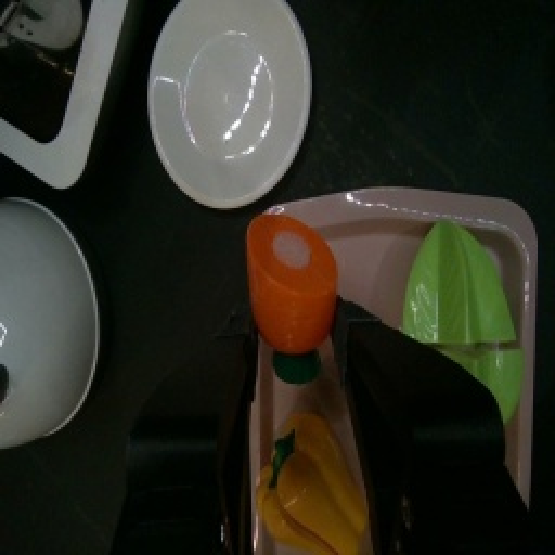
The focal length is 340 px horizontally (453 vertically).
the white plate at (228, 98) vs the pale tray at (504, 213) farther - The white plate
